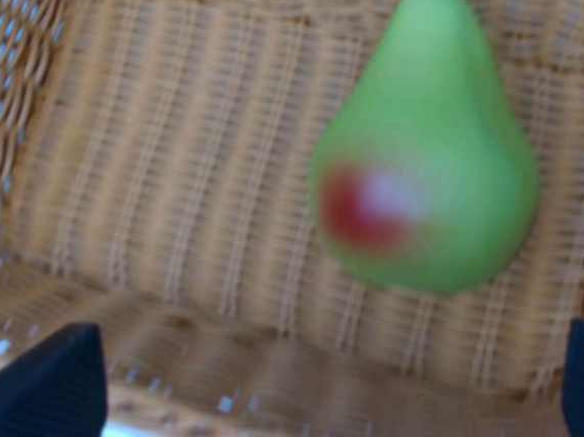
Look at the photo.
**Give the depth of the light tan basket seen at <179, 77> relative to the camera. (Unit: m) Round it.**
It's about 0.26 metres away.

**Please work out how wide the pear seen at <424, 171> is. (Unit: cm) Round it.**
Maybe 7 centimetres.

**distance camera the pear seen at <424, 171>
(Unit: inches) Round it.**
I'd say 7 inches.

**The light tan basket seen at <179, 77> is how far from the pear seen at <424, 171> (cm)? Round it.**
I get 13 centimetres.

